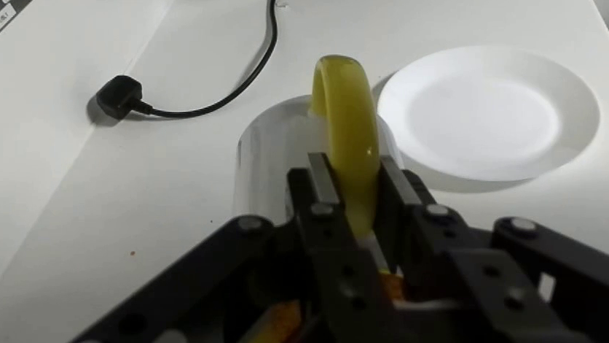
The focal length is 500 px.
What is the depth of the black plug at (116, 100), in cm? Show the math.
Physical span ≈ 5.1 cm
Endpoints: (100, 108), (141, 90)
Span in the image = sqrt((141 - 100)^2 + (108 - 90)^2) = 45 px
Distance from the camera = focal length * physical span / span in the image = 500 * 5.1 / 45 = 56.7 cm
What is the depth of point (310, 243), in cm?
10.8
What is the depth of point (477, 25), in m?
0.59
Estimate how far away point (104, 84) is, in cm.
63.5
